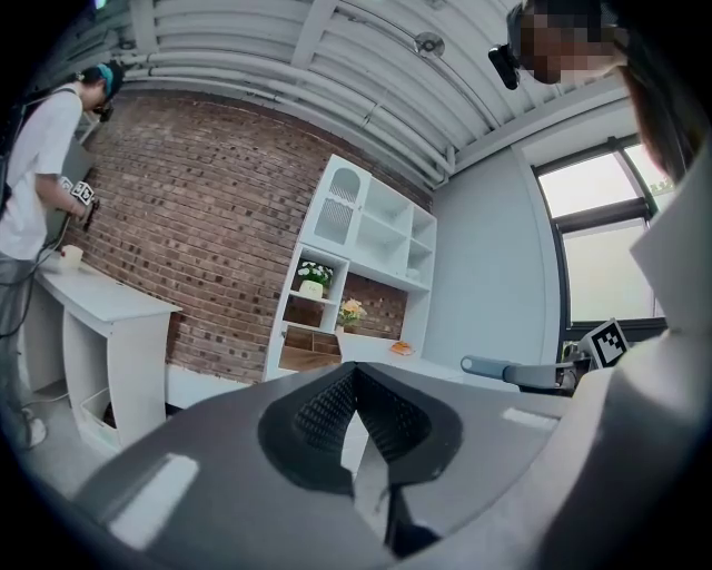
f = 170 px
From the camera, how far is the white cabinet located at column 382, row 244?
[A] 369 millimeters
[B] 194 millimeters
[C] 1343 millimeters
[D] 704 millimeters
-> [C] 1343 millimeters
